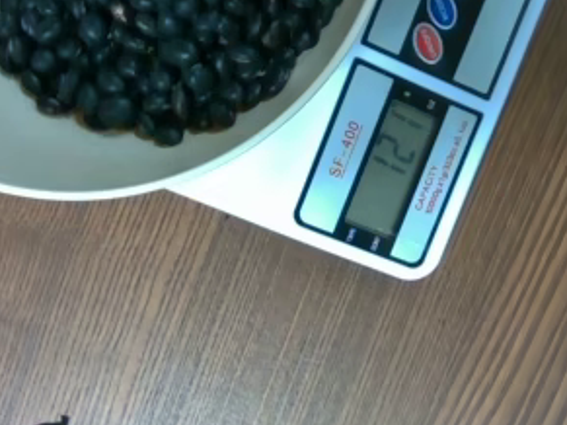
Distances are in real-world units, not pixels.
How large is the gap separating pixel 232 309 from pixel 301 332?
3.1cm

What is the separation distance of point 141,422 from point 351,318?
102 millimetres

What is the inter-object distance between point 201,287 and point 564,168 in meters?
0.164

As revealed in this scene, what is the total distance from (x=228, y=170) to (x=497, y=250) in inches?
4.64

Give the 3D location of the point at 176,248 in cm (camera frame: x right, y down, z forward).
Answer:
(-4.4, 1.5, 27.8)

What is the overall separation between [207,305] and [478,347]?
11.9 cm

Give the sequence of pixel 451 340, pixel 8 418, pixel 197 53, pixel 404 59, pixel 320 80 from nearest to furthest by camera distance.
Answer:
pixel 320 80, pixel 197 53, pixel 404 59, pixel 451 340, pixel 8 418

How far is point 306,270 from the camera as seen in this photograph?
27.3cm

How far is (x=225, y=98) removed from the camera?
21.5cm

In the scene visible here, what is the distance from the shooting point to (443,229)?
9.92 inches

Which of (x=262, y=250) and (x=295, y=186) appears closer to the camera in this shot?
(x=295, y=186)

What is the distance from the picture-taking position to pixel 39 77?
229 mm

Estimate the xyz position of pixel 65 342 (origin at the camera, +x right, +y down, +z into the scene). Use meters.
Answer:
(-0.092, 0.056, 0.286)

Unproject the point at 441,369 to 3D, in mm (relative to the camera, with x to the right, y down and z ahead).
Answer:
(69, 69, 270)

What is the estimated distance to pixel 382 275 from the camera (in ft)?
0.885

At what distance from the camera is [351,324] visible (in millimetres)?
273

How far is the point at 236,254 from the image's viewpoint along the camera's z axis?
27.5 centimetres

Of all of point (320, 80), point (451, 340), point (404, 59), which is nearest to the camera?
point (320, 80)

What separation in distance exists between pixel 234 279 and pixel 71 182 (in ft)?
0.336

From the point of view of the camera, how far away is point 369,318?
0.891 feet

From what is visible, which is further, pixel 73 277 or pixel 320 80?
pixel 73 277

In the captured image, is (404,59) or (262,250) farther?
(262,250)

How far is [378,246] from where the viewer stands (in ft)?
0.833
